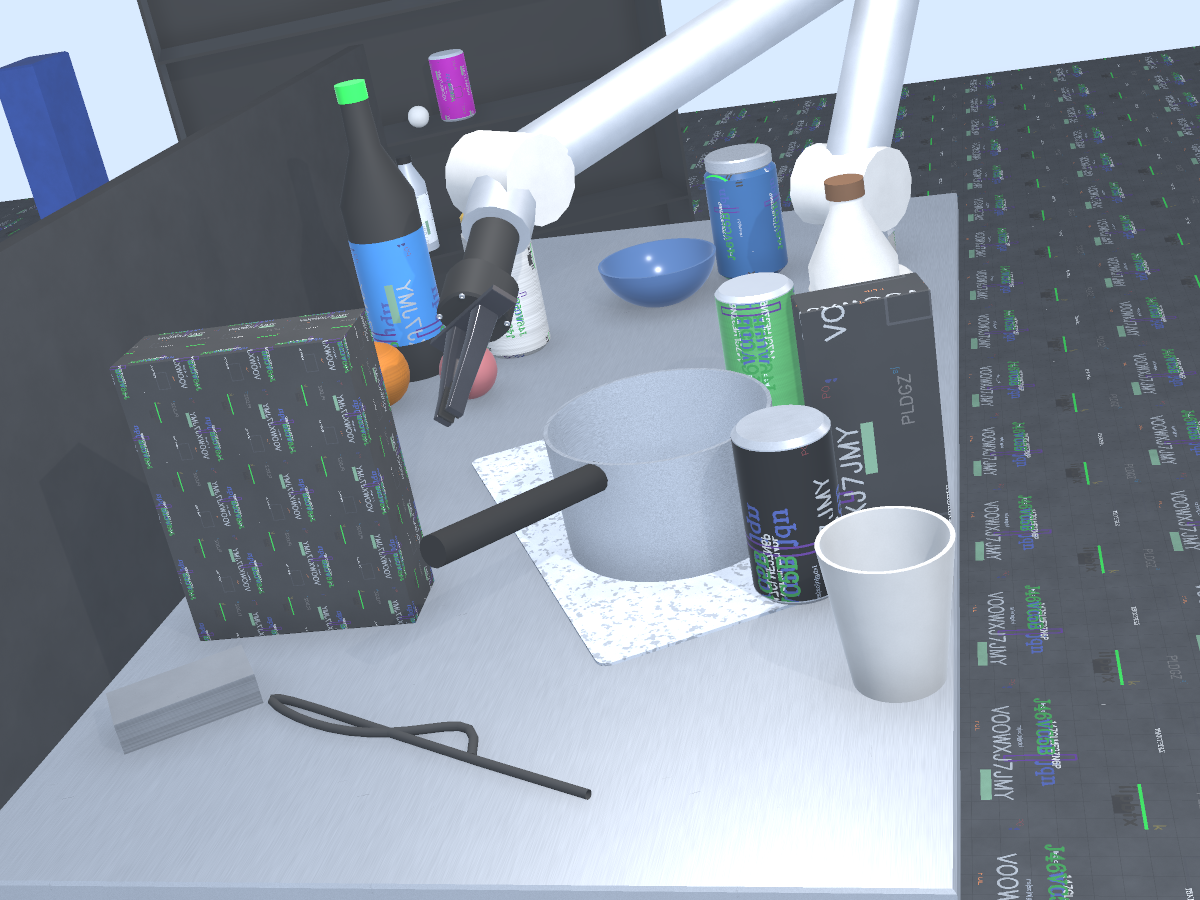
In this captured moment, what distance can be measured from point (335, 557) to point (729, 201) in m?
0.715

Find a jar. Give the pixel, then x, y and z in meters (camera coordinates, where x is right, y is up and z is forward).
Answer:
(745, 210), at (0.156, 0.256, 1.604)

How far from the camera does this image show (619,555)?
1073 mm

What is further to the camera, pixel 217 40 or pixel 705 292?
pixel 217 40

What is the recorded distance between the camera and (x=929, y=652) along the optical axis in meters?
0.878

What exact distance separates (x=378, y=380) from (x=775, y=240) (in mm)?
691

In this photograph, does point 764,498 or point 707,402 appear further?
point 707,402

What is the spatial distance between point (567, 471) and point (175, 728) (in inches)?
12.54

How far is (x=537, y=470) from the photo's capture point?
1282 millimetres

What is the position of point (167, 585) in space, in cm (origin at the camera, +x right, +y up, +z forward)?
(-39.6, -12.4, 137.2)

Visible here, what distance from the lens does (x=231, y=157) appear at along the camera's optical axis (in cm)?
154.3

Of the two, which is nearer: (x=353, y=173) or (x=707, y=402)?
(x=707, y=402)

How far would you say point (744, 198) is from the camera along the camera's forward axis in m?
1.599

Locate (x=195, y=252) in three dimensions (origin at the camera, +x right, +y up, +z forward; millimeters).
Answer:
(-394, 192, 1460)

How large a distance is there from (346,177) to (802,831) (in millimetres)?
899

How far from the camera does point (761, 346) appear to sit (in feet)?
4.051

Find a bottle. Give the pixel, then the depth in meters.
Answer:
(387, 240), 1.480 meters

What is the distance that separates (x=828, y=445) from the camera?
3.194ft

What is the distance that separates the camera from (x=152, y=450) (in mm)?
1050
